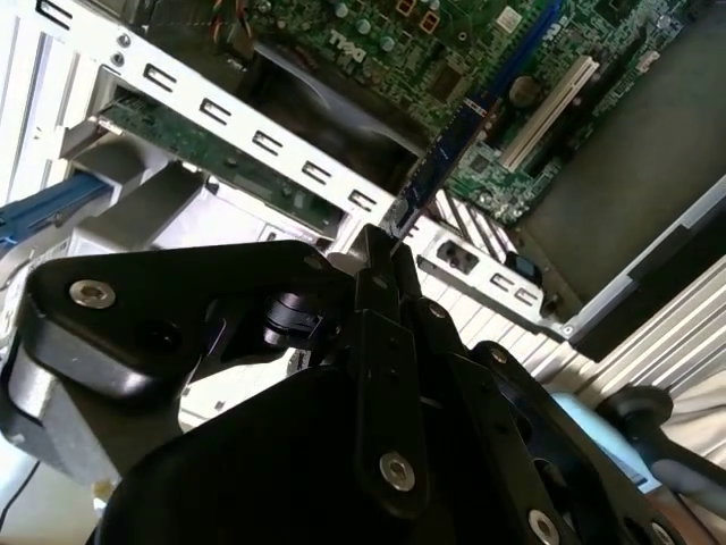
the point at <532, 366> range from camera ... 17.7 inches
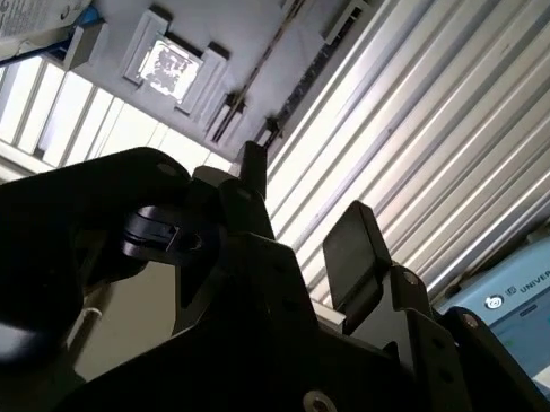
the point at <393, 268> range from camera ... 4.7 inches
